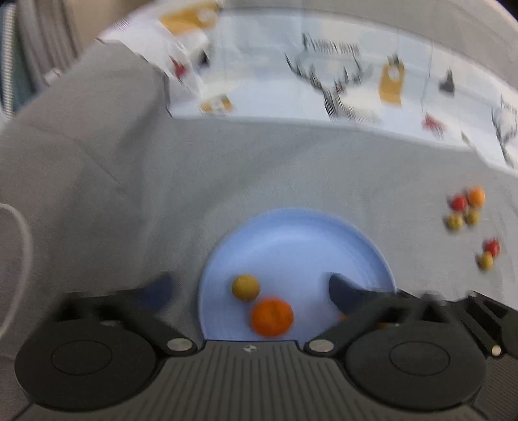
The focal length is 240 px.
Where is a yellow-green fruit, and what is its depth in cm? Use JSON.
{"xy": [245, 287], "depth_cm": 21.3}
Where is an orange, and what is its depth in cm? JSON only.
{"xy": [272, 316], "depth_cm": 19.2}
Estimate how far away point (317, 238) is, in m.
0.257
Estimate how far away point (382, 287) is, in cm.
22.1
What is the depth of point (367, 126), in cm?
39.9
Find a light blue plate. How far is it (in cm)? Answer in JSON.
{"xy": [291, 245], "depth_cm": 25.4}
